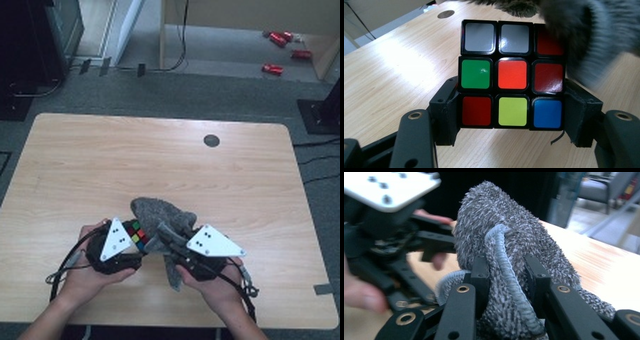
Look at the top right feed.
Planning a pinch grasp: is the puzzle cube at <512, 74> narrower than the 3.5 centimeters finger gap? Reply YES or NO.

NO

For this image, determine the depth of the puzzle cube at <512, 74>. In centimeters, please.

around 8.3 centimeters

